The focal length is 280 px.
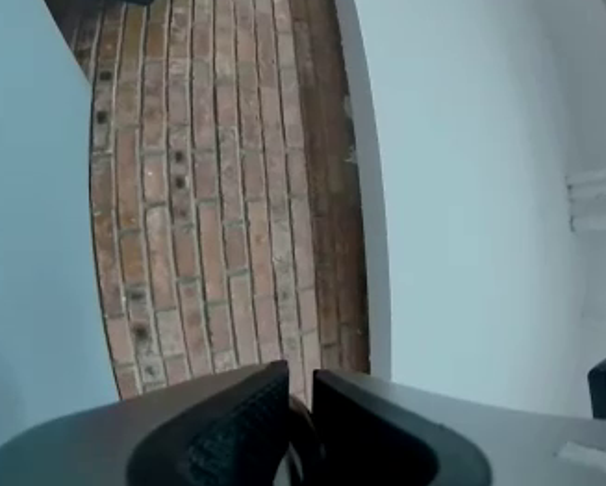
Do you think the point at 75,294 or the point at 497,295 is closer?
the point at 75,294

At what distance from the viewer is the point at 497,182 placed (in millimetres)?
852

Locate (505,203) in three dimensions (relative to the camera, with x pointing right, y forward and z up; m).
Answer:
(0.720, 0.871, 0.138)

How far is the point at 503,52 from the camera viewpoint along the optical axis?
913mm

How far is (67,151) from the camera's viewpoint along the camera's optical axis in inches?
16.73

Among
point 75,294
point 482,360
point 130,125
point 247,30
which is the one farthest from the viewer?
point 482,360

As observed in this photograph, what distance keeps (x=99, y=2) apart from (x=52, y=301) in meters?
0.758

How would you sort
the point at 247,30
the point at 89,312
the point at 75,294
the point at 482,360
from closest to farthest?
the point at 75,294, the point at 89,312, the point at 247,30, the point at 482,360

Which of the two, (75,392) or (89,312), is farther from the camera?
(89,312)

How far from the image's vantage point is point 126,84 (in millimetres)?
551

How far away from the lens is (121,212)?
22.15 inches

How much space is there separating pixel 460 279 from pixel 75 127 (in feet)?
3.426

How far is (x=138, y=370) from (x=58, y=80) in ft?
2.074

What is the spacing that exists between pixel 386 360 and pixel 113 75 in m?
1.008

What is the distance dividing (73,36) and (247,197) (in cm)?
63.2

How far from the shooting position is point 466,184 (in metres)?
0.779

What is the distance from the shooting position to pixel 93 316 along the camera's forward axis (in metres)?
0.508

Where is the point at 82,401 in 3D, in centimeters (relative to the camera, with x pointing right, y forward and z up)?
(-38.9, 38.4, -28.5)

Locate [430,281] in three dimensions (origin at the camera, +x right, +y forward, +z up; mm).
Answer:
(349, 726, -105)

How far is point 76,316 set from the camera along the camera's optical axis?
43.2cm

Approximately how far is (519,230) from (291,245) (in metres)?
0.879

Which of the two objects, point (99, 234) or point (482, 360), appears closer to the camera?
point (99, 234)

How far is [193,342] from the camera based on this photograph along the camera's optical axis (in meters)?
0.632
